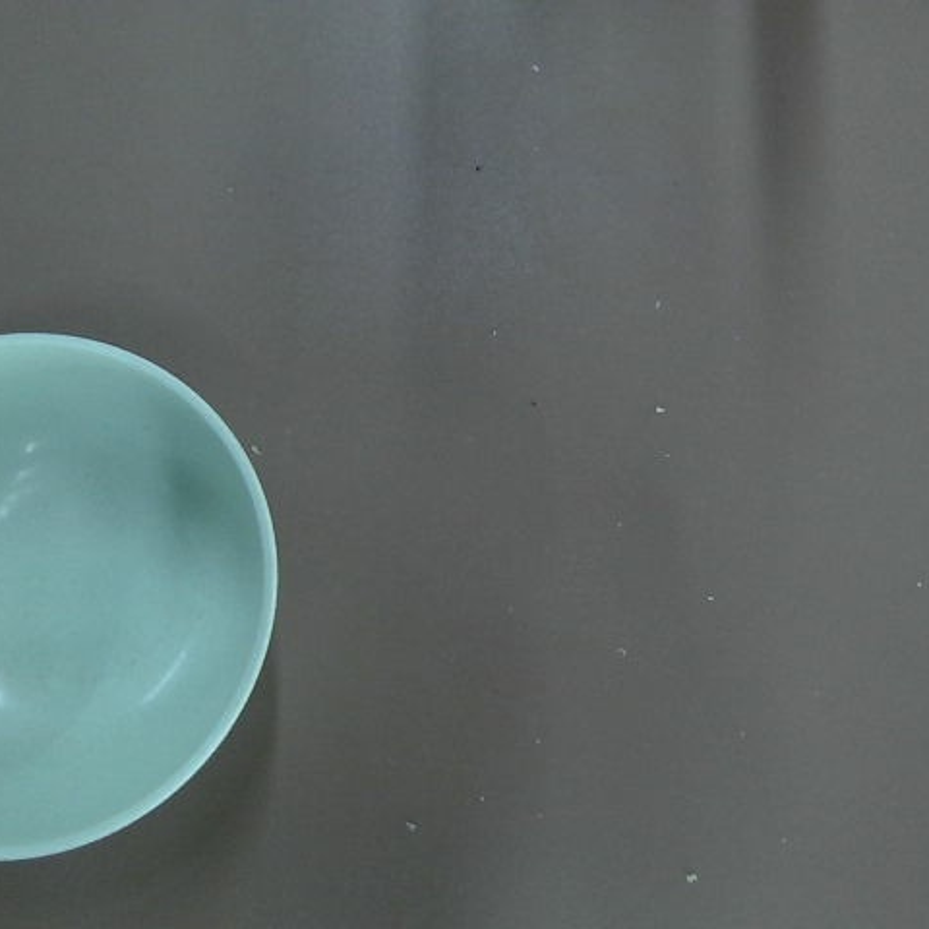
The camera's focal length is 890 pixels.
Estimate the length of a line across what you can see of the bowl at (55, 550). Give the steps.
True span ~ 13.3 cm
Opposite edges: (55, 335), (55, 852)
Span in the image = 852 - 335 = 517 px
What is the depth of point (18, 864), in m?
0.270
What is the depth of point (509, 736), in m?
0.282
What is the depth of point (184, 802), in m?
0.275
